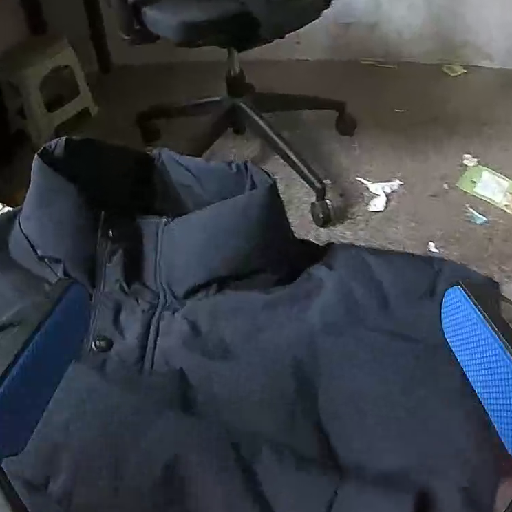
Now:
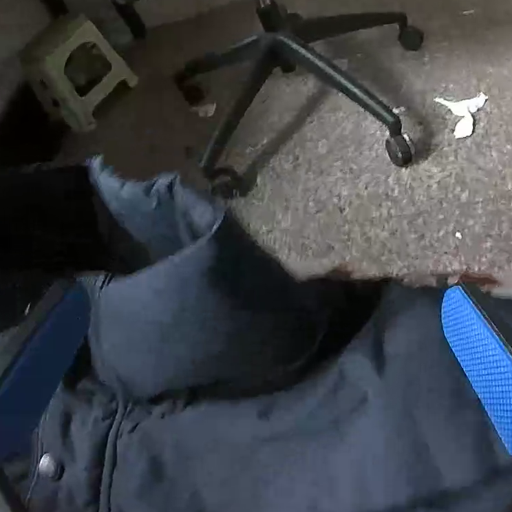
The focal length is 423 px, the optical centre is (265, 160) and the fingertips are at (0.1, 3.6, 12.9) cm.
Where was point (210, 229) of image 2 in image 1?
[264, 185]
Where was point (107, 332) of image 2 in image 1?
[164, 250]
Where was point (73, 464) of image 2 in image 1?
[122, 338]
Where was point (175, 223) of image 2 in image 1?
[244, 181]
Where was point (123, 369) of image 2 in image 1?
[173, 273]
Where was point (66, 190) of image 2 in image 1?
[137, 160]
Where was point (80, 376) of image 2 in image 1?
[133, 280]
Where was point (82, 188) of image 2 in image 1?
[151, 166]
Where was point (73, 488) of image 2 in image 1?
[123, 353]
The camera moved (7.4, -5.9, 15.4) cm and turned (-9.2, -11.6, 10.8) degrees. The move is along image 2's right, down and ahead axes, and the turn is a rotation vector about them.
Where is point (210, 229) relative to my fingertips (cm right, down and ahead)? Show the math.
Match in image 1: (264, 185)
Lens distortion: small
With the camera's turn undone = (264, 185) rotated by (9.2, 11.6, -10.8) degrees = (349, 108)
Disparity in x = 349 - 210 = 139 px
Pixels from centre = 349 - 265 = 84 px
Depth = (focal length · move right - pixels from centre · move ahead) / disparity = (423 · 7.4 - 84 · 15.4) / 139 = (3130.2 - 1293.6) / 139 = 1836.6 / 139 = 13.2 cm
Right of the camera = (x - centre x) · depth / focal length = (210 - 265) · 13.2 / 423 = -1.7 cm
Down from the camera = (y - centre y) · depth / focal length = (229 - 160) · 13.2 / 423 = 2.2 cm
Offset = (right, down, depth) - fingertips = (-1.7, 2.2, 13.2) - (0.1, 3.6, 12.9) = (-1.8, -1.4, 0.3) cm
Between the fingers? maybe
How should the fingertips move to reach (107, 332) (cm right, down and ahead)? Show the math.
Match in image 1: (164, 250)
Lens distortion: too large to triangulate
Depth ≈ 17.9 cm
Right of the camera ≈ -7.6 cm
Down from the camera ≈ 8.2 cm
Offset = (right, down, depth) - fingertips = (-7.6, 8.2, 17.9) - (0.1, 3.6, 12.9) = (-7.7, 4.6, 5.0) cm
Between the fingers? no
